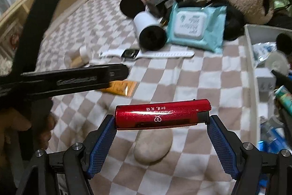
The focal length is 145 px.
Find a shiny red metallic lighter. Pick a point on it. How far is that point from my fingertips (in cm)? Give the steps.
Where the fingertips would meet: pixel (163, 118), depth ≈ 12.9 cm
Shiny red metallic lighter: pixel (161, 113), depth ≈ 11.1 cm
Ahead = object depth − fingertip depth = 11.1 − 12.9 = -1.8 cm
Right of the fingertips ≈ -0.2 cm
Down from the fingertips ≈ -1.0 cm
Distance = √(ahead² + right² + down²) = √((-1.8)² + (-0.2)² + (-1.0)²) = 2.1 cm
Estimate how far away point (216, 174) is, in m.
0.149
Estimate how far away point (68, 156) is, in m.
0.059
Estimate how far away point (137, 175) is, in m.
0.170
